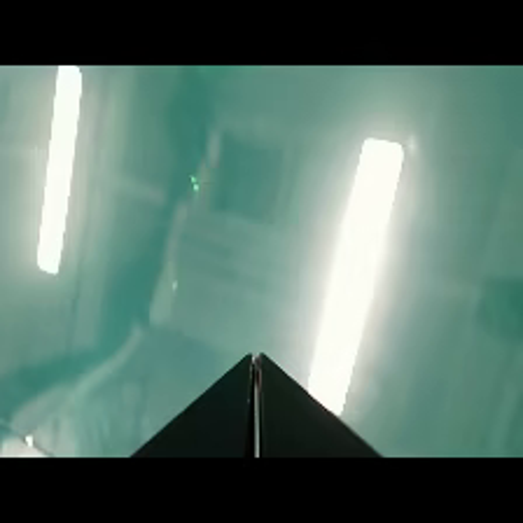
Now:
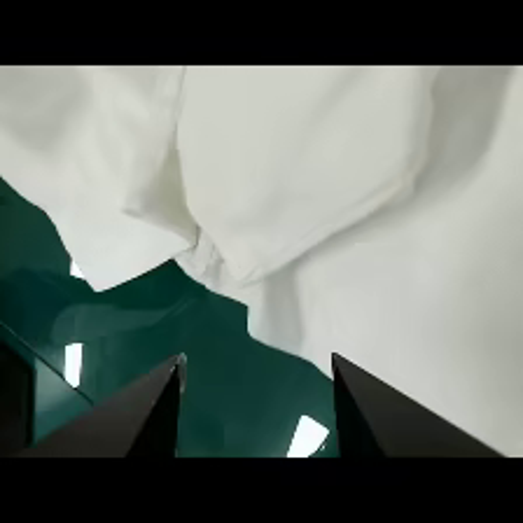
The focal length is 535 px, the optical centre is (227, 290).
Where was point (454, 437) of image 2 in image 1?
on the gripper
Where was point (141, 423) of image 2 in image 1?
on the gripper
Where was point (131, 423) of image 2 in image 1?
on the gripper
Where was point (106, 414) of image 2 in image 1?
on the gripper
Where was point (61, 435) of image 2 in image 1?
on the gripper
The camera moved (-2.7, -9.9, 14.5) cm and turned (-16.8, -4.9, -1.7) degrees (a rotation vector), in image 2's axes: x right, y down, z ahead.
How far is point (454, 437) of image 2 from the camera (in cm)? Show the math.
Match in image 1: it moves with the camera, so can't triangulate
Depth by eye: about 11.6 cm
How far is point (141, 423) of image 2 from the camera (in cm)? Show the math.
Match in image 1: it moves with the camera, so can't triangulate
Depth by eye: about 12.4 cm
